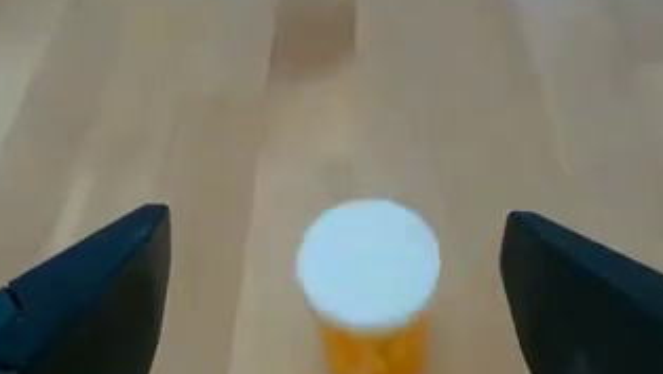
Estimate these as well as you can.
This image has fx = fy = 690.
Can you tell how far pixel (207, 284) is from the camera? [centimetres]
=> 29.8 cm
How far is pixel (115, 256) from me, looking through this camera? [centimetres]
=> 8.3 cm
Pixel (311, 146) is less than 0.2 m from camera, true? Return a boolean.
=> false
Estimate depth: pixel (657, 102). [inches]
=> 13.4 in
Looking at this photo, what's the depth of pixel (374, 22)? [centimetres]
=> 39.4 cm
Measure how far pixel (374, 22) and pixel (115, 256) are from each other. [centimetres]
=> 33.2 cm
